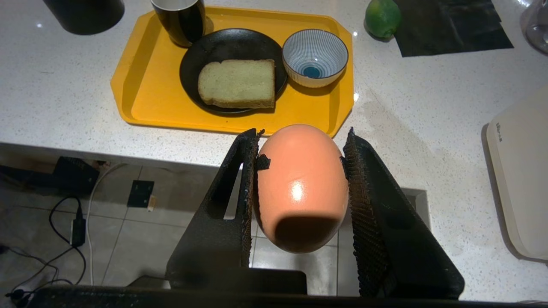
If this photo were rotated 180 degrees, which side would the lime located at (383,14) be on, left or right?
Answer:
Left
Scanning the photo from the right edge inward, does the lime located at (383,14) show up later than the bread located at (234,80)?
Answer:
No
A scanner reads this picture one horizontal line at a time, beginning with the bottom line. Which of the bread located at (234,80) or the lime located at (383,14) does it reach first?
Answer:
The bread
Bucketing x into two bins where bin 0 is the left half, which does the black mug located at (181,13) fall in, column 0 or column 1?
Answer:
Column 0
